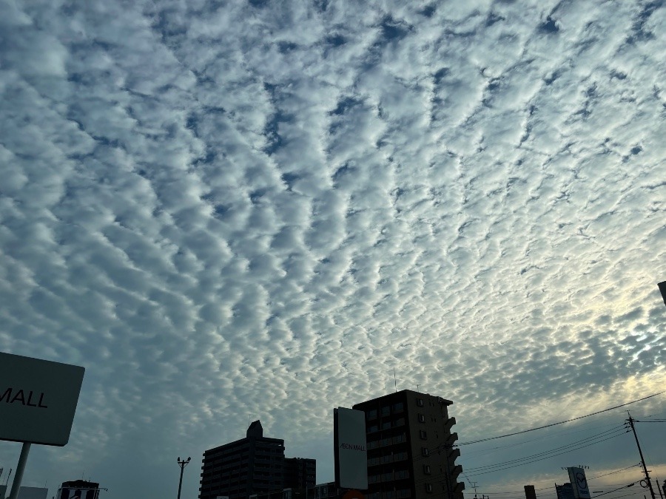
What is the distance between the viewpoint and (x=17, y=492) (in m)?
6.01

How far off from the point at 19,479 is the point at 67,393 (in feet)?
3.43

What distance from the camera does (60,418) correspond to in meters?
6.23

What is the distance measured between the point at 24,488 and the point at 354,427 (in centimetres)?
7212

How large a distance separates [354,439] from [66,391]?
630cm

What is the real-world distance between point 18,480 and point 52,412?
79cm

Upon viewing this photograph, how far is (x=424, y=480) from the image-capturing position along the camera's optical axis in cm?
7719

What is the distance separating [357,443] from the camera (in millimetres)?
10750

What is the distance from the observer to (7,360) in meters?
5.92

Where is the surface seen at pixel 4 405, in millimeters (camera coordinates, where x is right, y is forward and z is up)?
(-3892, 5840, -1848)

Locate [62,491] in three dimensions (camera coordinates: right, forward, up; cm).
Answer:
(-2399, 4378, -2147)

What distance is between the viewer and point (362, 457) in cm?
1071

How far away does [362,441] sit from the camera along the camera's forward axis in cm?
1094

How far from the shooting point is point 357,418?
11.2 metres

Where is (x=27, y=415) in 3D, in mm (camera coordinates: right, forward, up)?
(-3710, 5984, -2019)

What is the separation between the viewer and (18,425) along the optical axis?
591cm
